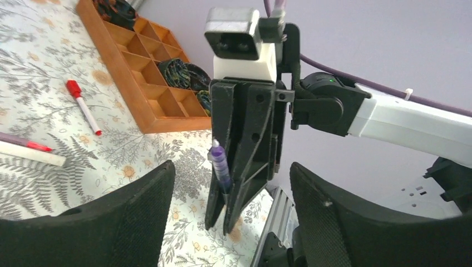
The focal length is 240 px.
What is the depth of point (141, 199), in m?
0.095
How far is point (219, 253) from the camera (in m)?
0.425
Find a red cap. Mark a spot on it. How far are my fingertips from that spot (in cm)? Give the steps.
Where the fingertips would meet: pixel (233, 166), depth ≈ 14.9 cm
Red cap: pixel (71, 84), depth ≈ 38.6 cm
Ahead = object depth - fingertip depth = 38.6 - 14.9 = 23.7 cm
Right of the fingertips ≈ -26.8 cm
Down from the fingertips ≈ -10.2 cm
Distance = √(ahead² + right² + down²) = √(23.7² + (-26.8)² + (-10.2)²) = 37.2 cm
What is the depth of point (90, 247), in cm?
6.2
